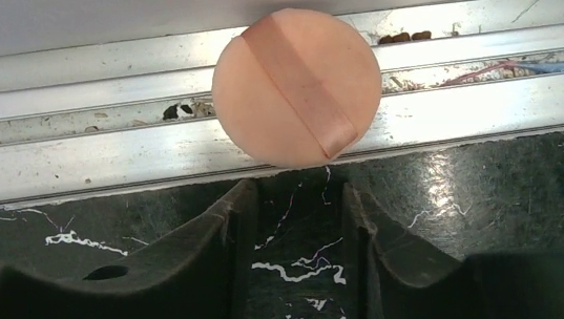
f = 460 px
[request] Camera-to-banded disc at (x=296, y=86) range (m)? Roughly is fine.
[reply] It's roughly 0.15 m from the lens.
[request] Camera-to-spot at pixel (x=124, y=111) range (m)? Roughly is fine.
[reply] It's roughly 0.18 m from the lens.
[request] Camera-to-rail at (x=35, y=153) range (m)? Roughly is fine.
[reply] It's roughly 0.17 m from the lens.
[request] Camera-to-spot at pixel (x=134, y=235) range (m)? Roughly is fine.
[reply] It's roughly 0.16 m from the lens.
